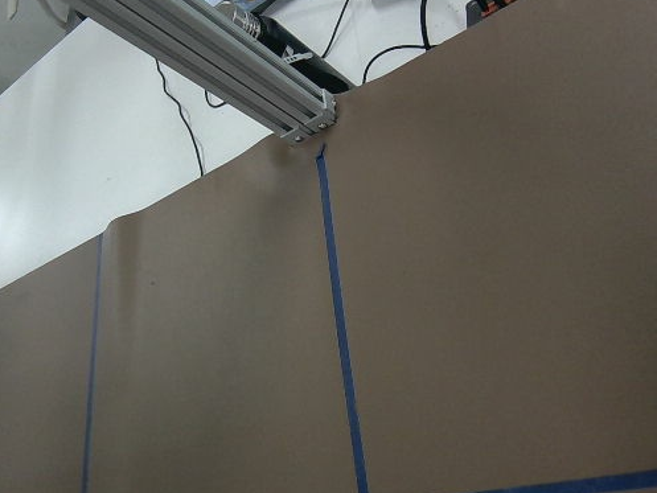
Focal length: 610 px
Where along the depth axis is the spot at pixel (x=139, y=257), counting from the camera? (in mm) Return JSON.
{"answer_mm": 796}
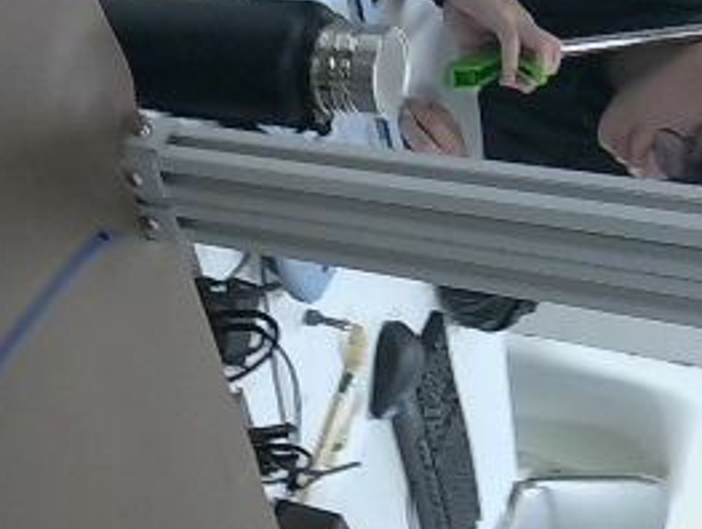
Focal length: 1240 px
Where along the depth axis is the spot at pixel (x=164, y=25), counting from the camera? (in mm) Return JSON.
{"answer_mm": 686}
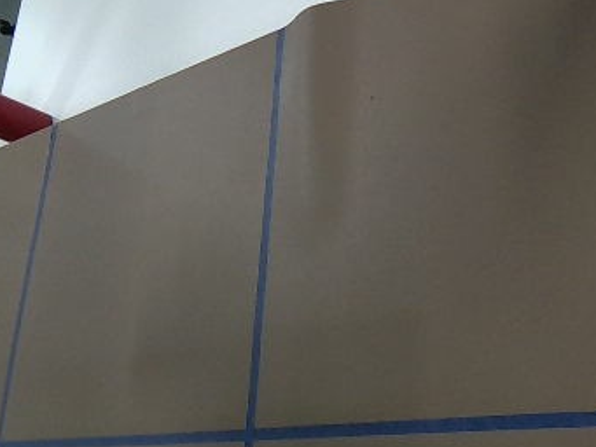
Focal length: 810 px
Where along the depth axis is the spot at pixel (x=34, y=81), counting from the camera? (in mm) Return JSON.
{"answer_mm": 1406}
